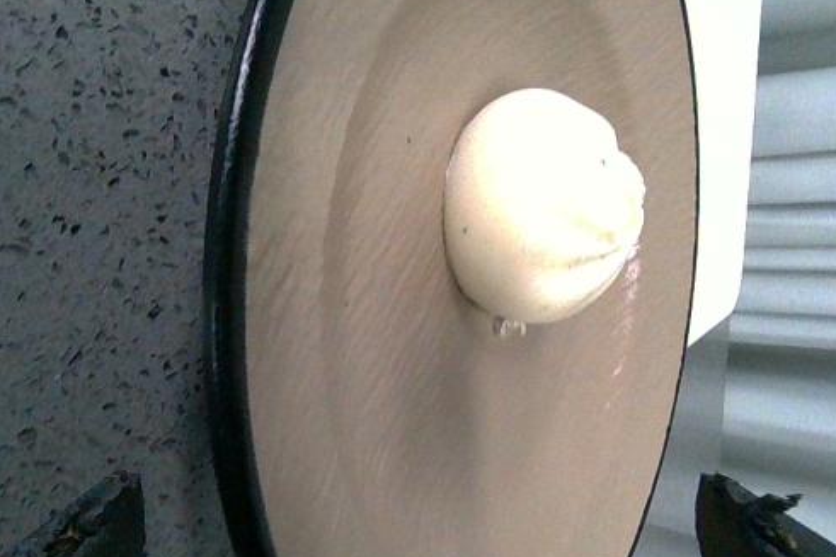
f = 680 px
Q: What width must the gripper clear to close on the bun @ (x=543, y=206) in cm? Return JSON.
A: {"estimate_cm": 4.6}
Q: From the plate @ (x=387, y=489), how far is the bun @ (x=543, y=206) in cm? Return JSON.
A: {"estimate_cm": 7.0}
Q: What's the range from the camera to the bun @ (x=543, y=206) in cm? Return JSON.
A: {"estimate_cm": 14.6}
